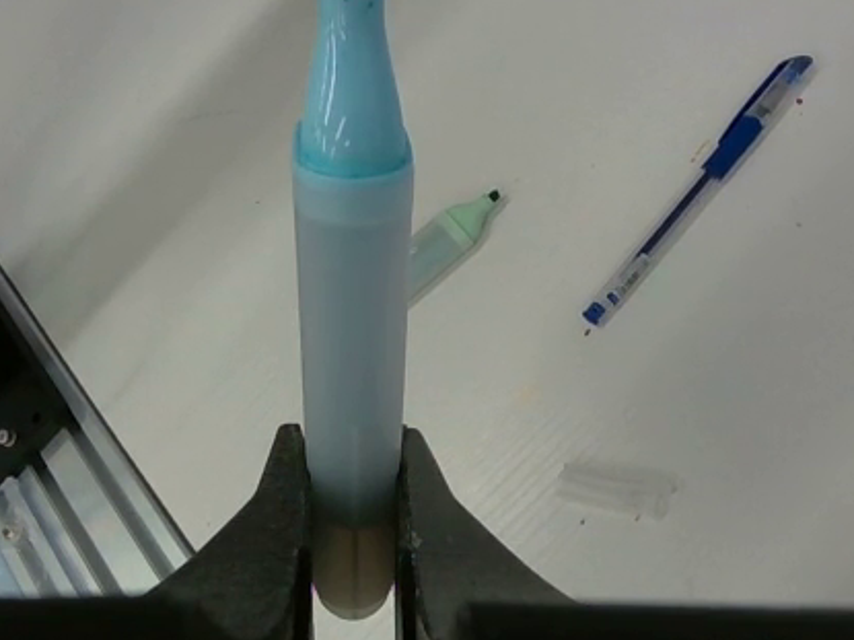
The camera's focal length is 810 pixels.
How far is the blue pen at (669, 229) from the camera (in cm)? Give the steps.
True size: about 14.9 cm
Opposite edges: (595, 325), (805, 55)
Apparent size = sqrt((805 - 595)^2 + (325 - 55)^2) = 342 px
Depth = focal length * true size / apparent size = 810 * 14.9 / 342 = 35.3 cm
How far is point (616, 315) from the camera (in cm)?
35.2
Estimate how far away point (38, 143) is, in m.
0.551
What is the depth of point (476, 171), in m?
0.403
